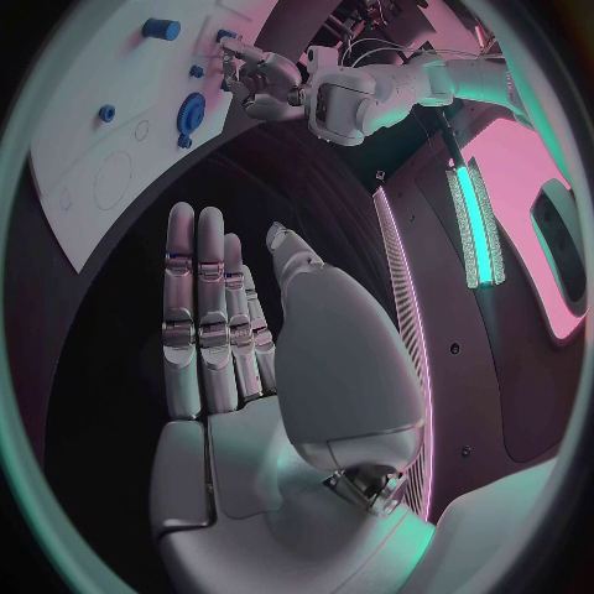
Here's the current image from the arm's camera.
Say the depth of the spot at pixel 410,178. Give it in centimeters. Roughly 192.8 centimeters from the viewpoint.
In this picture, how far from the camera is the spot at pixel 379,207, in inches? About 96.4 inches.
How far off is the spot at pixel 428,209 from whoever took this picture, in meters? Estimated at 1.499 meters.
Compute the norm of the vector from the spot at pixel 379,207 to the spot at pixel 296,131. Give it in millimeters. About 1738 millimeters.
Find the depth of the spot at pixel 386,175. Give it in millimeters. 2431 millimeters or so.
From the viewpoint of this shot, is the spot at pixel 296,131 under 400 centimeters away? Yes
